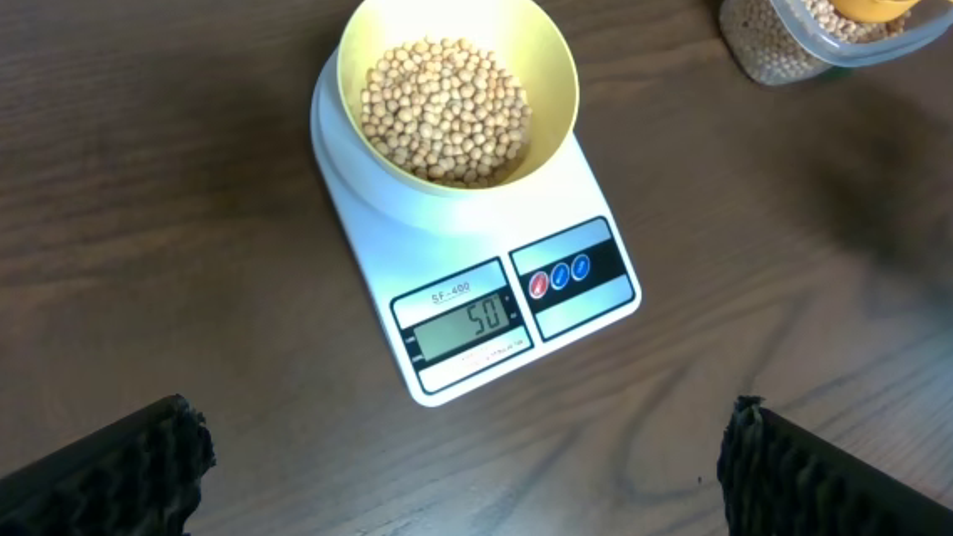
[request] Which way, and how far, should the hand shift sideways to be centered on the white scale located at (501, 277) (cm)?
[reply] 1.8 centimeters right.
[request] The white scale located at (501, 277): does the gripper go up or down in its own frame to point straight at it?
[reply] Down.
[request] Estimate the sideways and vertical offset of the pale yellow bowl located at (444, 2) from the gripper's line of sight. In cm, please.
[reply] 1.3 centimeters left, then 6.1 centimeters up.
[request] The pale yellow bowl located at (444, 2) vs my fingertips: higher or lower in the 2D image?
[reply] Higher.
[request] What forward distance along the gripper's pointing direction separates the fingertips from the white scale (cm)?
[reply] Roughly 19.8 centimeters.
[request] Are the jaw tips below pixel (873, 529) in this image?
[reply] No.
